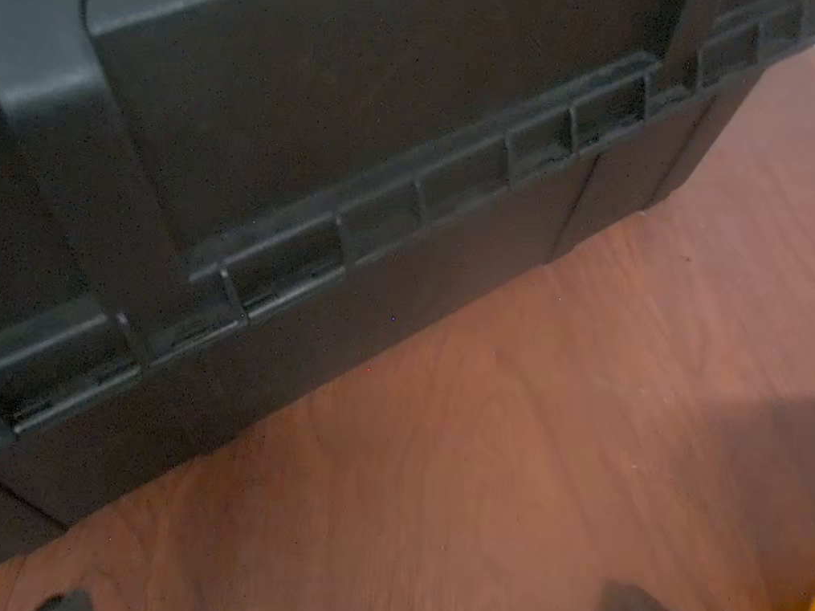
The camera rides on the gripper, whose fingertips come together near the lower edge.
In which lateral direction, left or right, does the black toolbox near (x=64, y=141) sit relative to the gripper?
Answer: left
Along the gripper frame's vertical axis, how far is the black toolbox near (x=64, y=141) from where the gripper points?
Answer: 0.069 m up
